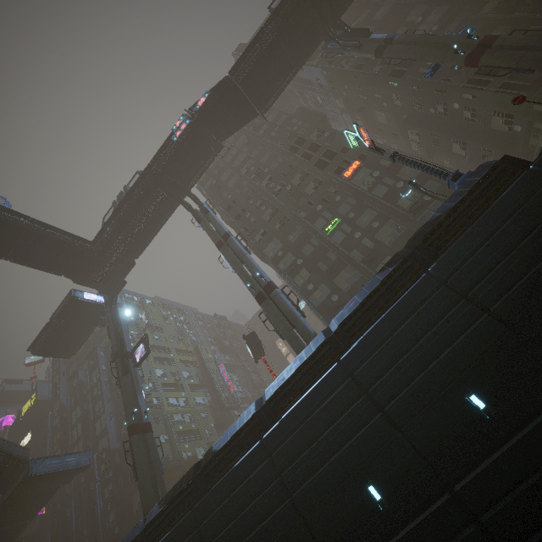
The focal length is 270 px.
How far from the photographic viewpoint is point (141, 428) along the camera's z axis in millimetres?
25984

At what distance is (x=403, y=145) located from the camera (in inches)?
1569

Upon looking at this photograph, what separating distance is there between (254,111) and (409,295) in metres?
27.6

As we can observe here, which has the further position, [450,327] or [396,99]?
[396,99]

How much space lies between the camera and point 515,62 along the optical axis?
18.1 meters

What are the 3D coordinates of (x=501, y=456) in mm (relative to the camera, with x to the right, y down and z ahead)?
(7910, 6343, 9289)

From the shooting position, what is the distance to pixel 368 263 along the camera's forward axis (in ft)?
80.1

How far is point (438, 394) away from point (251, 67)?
31.9m

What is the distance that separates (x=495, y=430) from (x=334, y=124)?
2034 inches

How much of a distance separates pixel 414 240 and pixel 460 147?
2371 cm

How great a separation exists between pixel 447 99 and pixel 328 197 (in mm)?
14902

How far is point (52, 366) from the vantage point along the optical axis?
55.8 meters

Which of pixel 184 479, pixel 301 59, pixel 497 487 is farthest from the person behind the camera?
pixel 301 59

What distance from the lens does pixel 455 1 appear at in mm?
31297

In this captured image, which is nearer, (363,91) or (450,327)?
(450,327)

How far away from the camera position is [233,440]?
15977 mm

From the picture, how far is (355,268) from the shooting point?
1045 inches

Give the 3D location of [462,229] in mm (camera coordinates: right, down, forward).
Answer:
(9041, -1936, 12773)

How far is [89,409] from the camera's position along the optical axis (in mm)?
44344

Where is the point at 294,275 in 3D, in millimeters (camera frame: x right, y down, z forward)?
(2499, 500, 29078)

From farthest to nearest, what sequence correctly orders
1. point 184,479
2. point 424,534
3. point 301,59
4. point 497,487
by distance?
point 301,59
point 184,479
point 424,534
point 497,487

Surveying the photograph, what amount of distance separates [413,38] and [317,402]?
30608 mm
